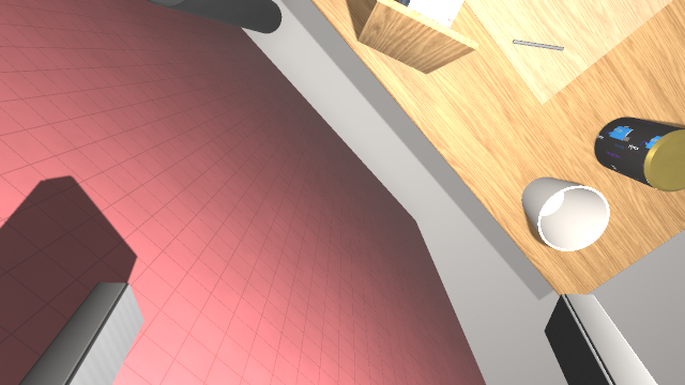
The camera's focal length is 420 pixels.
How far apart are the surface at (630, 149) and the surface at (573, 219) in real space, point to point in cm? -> 11.9 cm.
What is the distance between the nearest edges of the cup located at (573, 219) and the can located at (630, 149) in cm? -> 4.2 cm.
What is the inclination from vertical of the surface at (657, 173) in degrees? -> 89 deg.
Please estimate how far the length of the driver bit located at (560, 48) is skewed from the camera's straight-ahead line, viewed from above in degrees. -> 83 deg.
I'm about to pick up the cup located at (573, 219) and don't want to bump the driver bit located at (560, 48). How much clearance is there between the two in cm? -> 16.9 cm.
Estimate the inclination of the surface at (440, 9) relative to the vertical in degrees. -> 90 deg.
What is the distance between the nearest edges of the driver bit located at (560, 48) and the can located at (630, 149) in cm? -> 12.1 cm.
